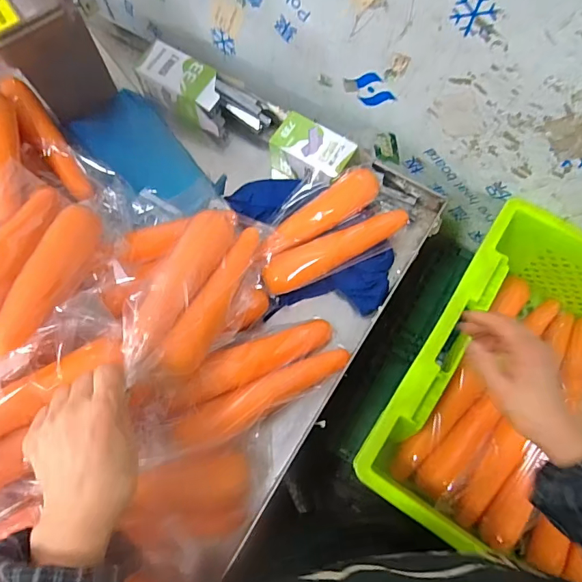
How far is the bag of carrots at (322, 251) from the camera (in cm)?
55.1
